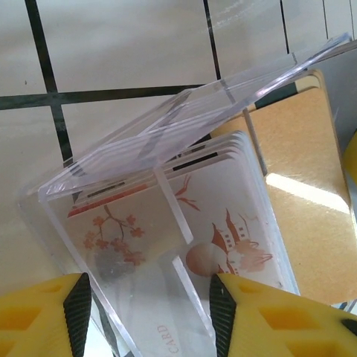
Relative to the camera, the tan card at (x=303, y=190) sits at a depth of 0.093m.
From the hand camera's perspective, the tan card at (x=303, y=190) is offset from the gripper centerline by 0.028m up.
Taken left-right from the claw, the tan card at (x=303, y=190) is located 0.049m to the right.
